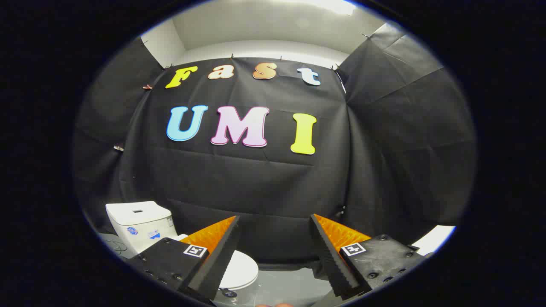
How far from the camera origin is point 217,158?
804mm

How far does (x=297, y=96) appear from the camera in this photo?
0.970 metres

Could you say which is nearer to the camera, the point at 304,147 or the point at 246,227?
the point at 246,227

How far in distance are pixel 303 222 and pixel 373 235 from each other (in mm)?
483

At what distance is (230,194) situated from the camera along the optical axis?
2.513 feet

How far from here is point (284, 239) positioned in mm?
725

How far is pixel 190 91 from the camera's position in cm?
89.1

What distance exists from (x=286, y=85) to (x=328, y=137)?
0.588m

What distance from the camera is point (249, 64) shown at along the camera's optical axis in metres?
1.023

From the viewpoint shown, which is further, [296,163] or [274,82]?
[274,82]

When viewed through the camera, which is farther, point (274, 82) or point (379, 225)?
point (274, 82)

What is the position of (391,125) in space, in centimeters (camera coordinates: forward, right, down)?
(61.6, 70.1, -23.2)

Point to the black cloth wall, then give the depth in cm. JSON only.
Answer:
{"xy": [264, 187], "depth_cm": 79.5}

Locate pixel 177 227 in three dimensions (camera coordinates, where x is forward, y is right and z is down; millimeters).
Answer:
(656, -677, 530)

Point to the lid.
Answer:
(241, 269)

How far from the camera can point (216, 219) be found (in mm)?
716

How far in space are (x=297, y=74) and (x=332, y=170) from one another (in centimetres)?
99.0

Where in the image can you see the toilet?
(141, 226)

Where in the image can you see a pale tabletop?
(294, 285)

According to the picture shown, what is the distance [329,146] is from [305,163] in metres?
0.227

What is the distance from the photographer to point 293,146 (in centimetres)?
86.7
